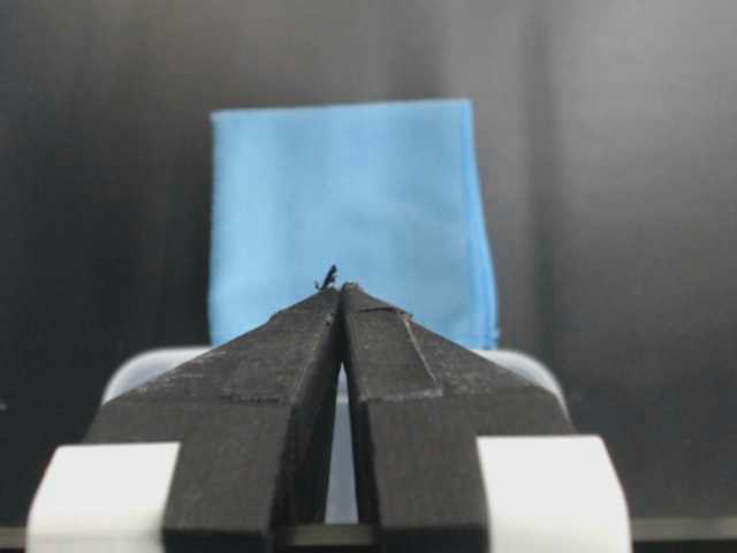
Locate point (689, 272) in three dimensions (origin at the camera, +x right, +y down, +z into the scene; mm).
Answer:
(179, 0, 391)

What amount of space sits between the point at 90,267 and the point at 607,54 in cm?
32.4

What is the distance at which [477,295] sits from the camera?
1.272 ft

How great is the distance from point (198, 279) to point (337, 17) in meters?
0.18

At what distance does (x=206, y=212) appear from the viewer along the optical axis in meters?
0.41

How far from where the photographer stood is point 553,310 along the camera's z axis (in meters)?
0.39

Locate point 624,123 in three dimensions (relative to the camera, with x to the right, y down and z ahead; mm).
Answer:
(155, -85, 421)

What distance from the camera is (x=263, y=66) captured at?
1.436 feet

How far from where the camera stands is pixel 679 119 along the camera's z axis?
0.42 m

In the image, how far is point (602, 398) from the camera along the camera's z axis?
37.4 cm

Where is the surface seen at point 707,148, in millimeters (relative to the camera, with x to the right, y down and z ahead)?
(200, -70, 414)

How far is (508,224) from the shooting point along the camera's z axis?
0.41m

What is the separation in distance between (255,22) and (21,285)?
20.6 cm

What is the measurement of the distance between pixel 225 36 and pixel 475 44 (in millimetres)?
151

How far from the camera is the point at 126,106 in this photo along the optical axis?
43.5 centimetres

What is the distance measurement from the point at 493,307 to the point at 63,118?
27.4 centimetres

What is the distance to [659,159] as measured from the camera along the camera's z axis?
1.357ft

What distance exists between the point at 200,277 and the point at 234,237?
0.094ft
